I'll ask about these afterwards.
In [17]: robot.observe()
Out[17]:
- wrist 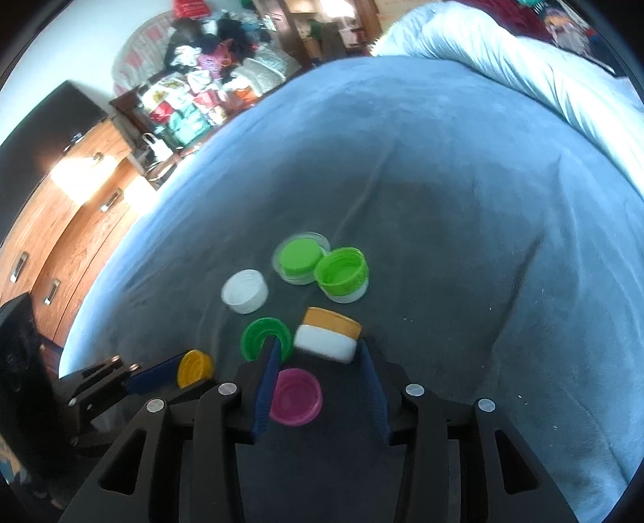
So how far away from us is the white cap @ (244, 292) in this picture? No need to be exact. About 6 inches.
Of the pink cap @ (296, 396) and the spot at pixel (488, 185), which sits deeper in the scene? The spot at pixel (488, 185), I'd say.
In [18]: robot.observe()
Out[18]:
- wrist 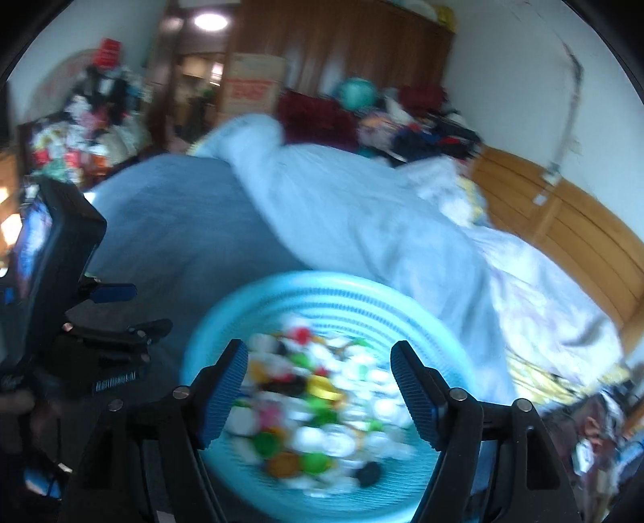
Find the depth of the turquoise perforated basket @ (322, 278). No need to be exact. Maybe 15 inches.
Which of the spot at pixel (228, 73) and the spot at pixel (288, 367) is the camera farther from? Probably the spot at pixel (228, 73).
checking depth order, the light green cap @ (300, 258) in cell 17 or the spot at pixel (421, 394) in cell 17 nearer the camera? That's the spot at pixel (421, 394) in cell 17.
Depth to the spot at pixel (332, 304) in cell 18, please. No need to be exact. About 16 inches.
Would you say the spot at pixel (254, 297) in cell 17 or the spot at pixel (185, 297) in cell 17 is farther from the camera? I think the spot at pixel (185, 297) in cell 17.
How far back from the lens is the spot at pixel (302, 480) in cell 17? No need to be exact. I'd estimate 3 inches.
